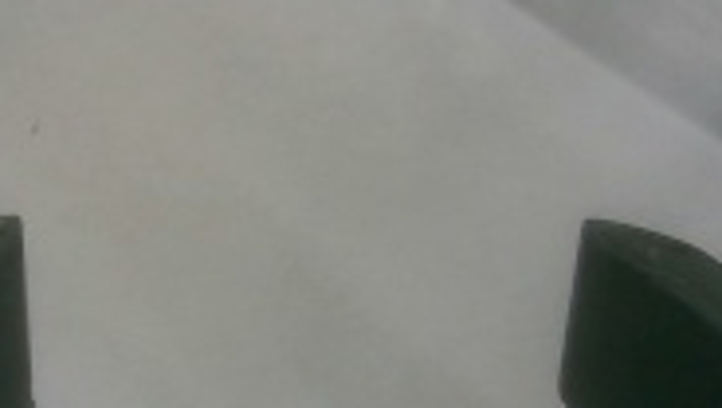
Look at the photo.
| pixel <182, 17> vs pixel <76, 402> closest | Pixel <76, 402>. |
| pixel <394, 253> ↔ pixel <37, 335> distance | 0.090 metres. |
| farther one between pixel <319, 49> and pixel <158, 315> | Pixel <319, 49>. |
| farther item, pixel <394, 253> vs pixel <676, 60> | Pixel <676, 60>. |
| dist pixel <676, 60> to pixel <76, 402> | 0.183 metres. |
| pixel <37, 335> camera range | 0.196 metres. |
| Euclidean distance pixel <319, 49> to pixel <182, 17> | 0.041 metres. |
